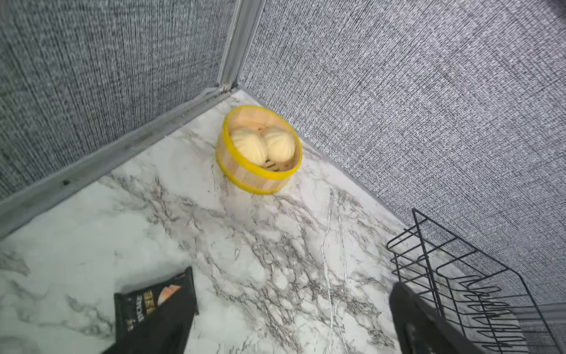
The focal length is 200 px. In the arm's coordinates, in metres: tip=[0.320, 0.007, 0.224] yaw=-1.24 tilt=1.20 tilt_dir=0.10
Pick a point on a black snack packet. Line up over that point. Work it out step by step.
Black snack packet: pixel (136, 304)
Where the gripper would land: (201, 325)
Offset right in the image ≈ -0.073 m
Offset up in the image ≈ 0.013 m
Image right, in the arm's axes = (cos(yaw), sin(yaw)) = (cos(-1.24), sin(-1.24)) = (0.325, -0.946)
Image up, in the arm's axes = (-sin(yaw), cos(yaw)) = (0.946, 0.325)
Move = offset right × image right + offset up × image up = -0.073 × (0.325, -0.946) + 0.013 × (0.946, 0.325) = (-0.011, 0.073) m
New position = tip + move = (0.320, 0.007) + (-0.011, 0.073) = (0.309, 0.080) m
Distance to move = √((-0.011)² + 0.073²) = 0.074 m
Already lined up (within 0.02 m)? 0.074 ≥ 0.02, so no
